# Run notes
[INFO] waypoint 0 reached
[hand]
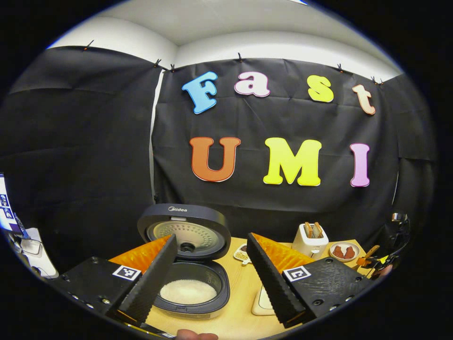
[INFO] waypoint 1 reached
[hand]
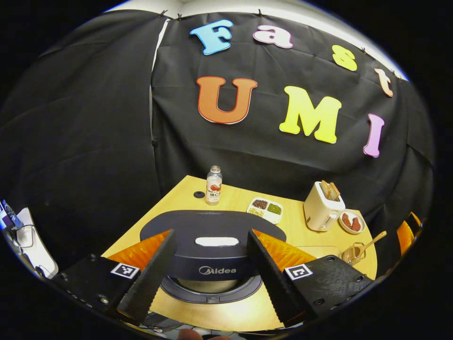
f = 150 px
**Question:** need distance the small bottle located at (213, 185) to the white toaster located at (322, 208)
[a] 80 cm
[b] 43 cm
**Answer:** b

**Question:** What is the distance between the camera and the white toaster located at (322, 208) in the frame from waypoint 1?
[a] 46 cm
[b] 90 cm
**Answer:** a

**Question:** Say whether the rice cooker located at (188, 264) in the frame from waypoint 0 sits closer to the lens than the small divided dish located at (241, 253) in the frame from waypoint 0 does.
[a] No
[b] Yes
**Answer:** b

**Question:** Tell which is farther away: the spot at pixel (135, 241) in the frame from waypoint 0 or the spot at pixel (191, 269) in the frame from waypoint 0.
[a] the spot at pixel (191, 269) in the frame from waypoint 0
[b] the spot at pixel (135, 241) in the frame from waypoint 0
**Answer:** b

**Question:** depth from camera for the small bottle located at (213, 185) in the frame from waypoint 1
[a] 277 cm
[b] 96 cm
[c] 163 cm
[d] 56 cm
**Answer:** d

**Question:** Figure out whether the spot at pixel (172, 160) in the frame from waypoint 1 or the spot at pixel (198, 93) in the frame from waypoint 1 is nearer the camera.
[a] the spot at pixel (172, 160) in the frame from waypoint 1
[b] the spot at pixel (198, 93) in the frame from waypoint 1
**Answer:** b

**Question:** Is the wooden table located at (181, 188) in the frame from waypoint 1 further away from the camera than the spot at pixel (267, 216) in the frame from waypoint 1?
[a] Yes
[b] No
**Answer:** a

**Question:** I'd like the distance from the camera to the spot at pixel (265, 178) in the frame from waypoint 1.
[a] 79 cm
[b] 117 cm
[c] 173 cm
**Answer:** a

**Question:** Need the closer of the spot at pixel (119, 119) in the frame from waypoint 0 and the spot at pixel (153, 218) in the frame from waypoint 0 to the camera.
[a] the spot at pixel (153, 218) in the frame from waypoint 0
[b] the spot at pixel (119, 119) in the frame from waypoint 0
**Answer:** a

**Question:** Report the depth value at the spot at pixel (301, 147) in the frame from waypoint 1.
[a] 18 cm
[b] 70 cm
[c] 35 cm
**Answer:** b

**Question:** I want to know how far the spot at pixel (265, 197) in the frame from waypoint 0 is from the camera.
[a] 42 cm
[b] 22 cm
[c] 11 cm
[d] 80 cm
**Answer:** d

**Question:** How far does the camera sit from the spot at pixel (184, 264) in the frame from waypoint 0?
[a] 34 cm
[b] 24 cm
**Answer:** a

